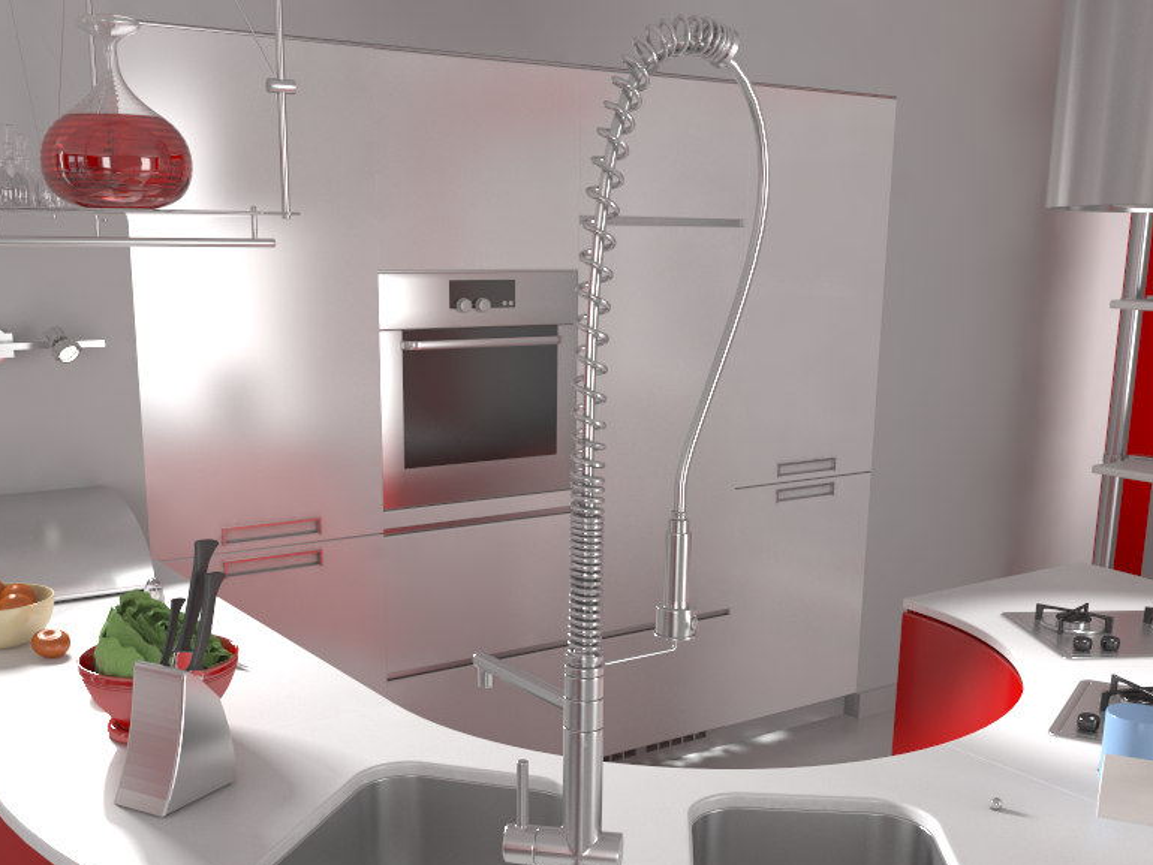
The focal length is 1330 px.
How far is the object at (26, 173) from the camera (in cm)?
240.4
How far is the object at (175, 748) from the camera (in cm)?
173.0
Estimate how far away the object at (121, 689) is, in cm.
196.7
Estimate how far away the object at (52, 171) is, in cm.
234.0
